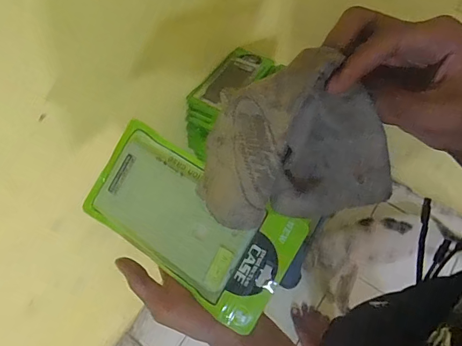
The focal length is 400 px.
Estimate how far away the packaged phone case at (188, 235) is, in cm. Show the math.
Edges: (99, 175), (281, 284)
Physical size ≈ 20.4 cm
Size in the image = √((281 - 99)² + (284 - 175)²) = 212 px
Depth = focal length · physical size / size in the image = 400 · 20.4 / 212 = 38.5 cm
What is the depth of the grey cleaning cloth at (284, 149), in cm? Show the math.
Edges: (201, 179), (391, 177)
Physical size ≈ 12.9 cm
Size in the image = √((391 - 201)² + (179 - 177)²) = 190 px
Depth = focal length · physical size / size in the image = 400 · 12.9 / 190 = 27.2 cm
